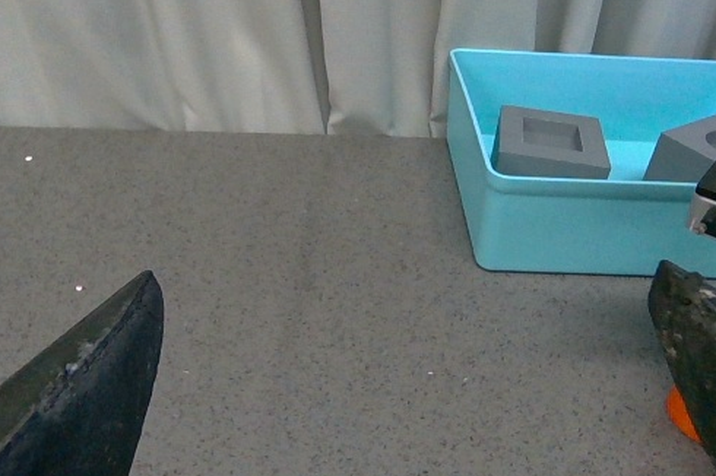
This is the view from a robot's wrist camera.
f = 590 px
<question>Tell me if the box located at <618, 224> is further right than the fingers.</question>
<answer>yep</answer>
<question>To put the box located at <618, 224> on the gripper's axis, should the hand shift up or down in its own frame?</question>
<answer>down</answer>
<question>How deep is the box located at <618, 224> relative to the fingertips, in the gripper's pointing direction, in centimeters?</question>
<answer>around 29.4cm</answer>
